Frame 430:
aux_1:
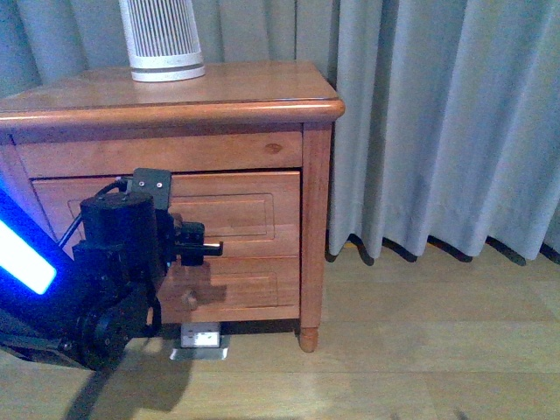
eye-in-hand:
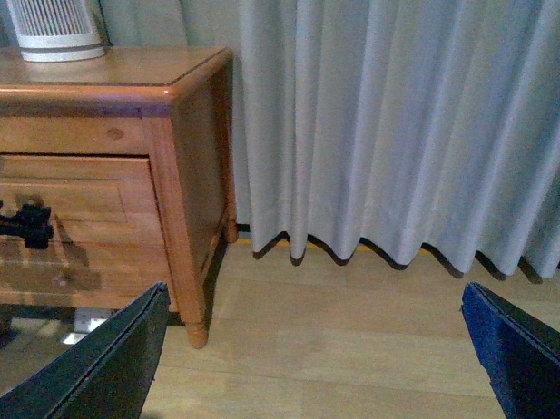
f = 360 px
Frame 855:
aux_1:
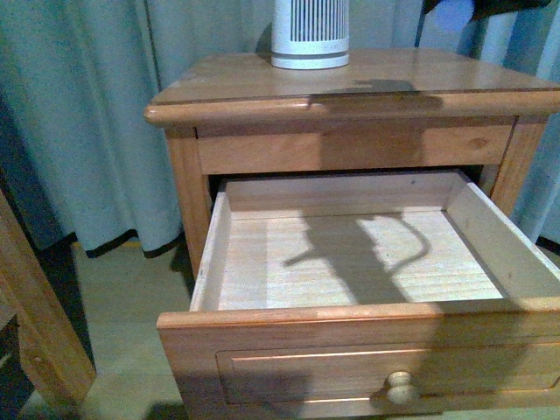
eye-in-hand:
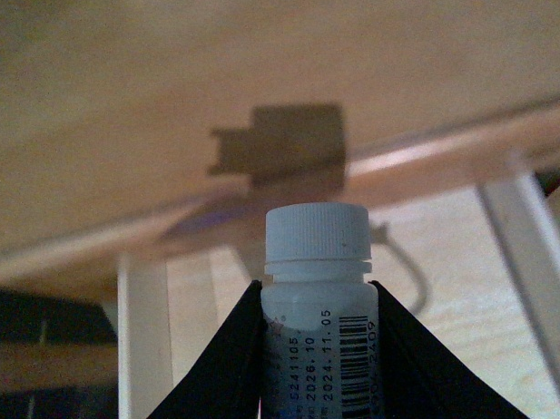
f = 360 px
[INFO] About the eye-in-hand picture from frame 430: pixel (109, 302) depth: 24 inches
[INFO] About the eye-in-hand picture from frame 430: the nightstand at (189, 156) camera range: 21 inches
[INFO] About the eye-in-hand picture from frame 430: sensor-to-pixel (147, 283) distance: 24 inches
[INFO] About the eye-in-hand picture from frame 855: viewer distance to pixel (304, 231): 3 inches
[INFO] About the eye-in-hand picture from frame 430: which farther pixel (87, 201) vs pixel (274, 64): pixel (274, 64)
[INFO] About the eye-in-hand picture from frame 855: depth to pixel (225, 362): 3 inches
